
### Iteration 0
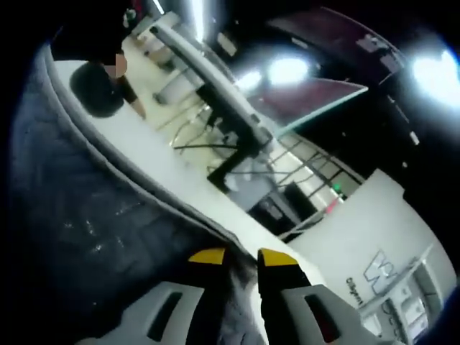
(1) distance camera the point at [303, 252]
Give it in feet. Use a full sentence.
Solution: Seen from the camera, the point at [303, 252] lies at a depth of 7.3 feet.
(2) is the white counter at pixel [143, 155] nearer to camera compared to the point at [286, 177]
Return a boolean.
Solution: true
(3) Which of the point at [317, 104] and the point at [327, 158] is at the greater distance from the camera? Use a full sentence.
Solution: Given the point at [317, 104] and the point at [327, 158], the farther one from the lens is the point at [327, 158].

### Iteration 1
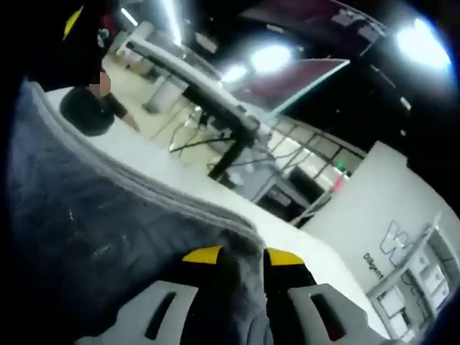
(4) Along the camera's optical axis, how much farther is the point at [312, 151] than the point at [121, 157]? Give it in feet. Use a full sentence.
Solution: Relative to the point at [121, 157], the point at [312, 151] is further back by 11.9 feet.
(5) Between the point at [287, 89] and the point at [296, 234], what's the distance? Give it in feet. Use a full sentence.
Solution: distance from the point at [287, 89] to the point at [296, 234] is roughly 1.2 feet
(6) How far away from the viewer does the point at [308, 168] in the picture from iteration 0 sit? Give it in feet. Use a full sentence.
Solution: The point at [308, 168] in the picture from iteration 0 lies at roughly 12.7 feet from the camera.

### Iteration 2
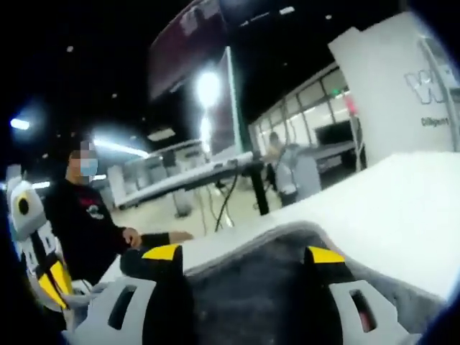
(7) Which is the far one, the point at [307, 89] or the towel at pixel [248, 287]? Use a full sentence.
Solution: Between the point at [307, 89] and the towel at pixel [248, 287], the greater distance from the camera belongs to the point at [307, 89].
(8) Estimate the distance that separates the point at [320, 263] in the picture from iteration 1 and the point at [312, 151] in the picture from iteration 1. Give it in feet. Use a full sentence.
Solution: Taking depth into account, the point at [320, 263] in the picture from iteration 1 and the point at [312, 151] in the picture from iteration 1 are 13.0 feet apart.
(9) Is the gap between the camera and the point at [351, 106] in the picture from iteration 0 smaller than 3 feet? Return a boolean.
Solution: false
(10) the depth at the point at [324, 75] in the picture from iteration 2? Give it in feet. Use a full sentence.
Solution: The point at [324, 75] in the picture from iteration 2 is at a depth of 8.4 feet.
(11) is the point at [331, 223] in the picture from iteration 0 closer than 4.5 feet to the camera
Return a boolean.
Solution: false
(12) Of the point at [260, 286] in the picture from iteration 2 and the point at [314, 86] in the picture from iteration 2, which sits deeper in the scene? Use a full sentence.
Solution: Out of the point at [260, 286] in the picture from iteration 2 and the point at [314, 86] in the picture from iteration 2, the one further from the camera is the point at [314, 86] in the picture from iteration 2.
